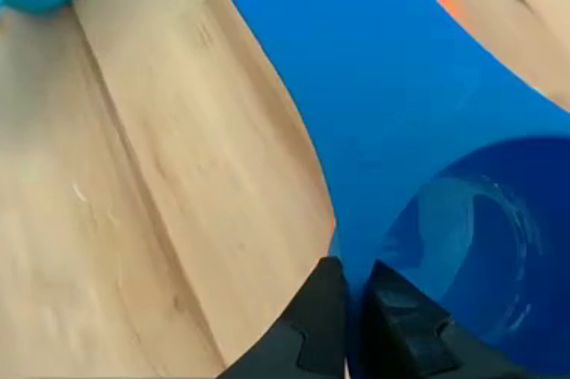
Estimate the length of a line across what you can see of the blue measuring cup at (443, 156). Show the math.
Actual span ≈ 5.2 cm
Edges: (347, 277), (512, 72)
Span in the image = √((512 − 347)² + (277 − 72)²) = 263 px
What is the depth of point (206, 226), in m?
0.222
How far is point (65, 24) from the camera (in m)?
0.255
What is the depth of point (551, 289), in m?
0.132
